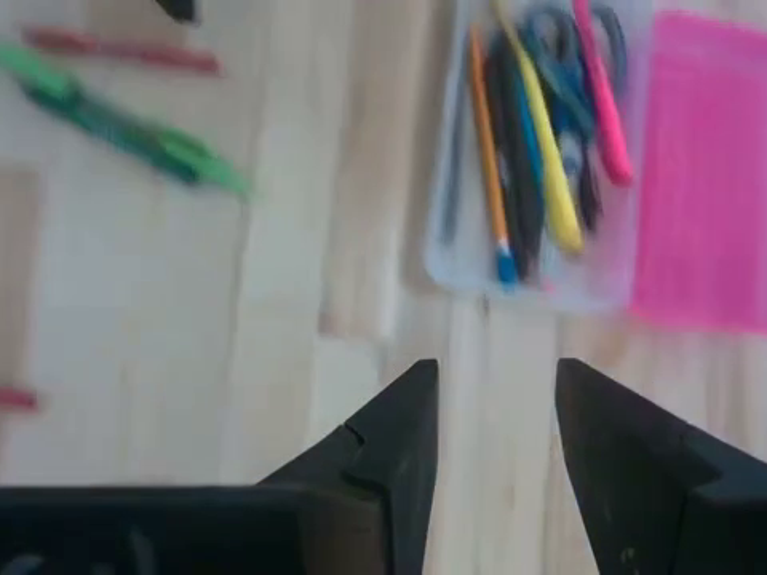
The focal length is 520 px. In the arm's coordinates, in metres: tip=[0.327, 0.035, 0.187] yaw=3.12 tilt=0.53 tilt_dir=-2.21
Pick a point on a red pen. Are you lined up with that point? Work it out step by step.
Red pen: pixel (58, 40)
Spot straight below the gripper: (355, 347)
Error right in the picture ≈ -0.152 m
Error up in the picture ≈ 0.156 m
Picture right, in the arm's axes = (cos(yaw), sin(yaw)) = (cos(3.12), sin(3.12)) = (-1.000, 0.022)
Picture up, in the arm's axes = (-sin(yaw), cos(yaw)) = (-0.022, -1.000)
Move = error right × picture right + error up × picture up = -0.152 × (-1.000, 0.022) + 0.156 × (-0.022, -1.000) = (0.149, -0.159) m
Target = tip + move = (0.327, 0.035) + (0.149, -0.159) = (0.476, -0.124) m
Distance to move = √(0.149² + (-0.159)²) = 0.218 m
Lined up (within 0.02 m)? 0.218 ≥ 0.02, so no
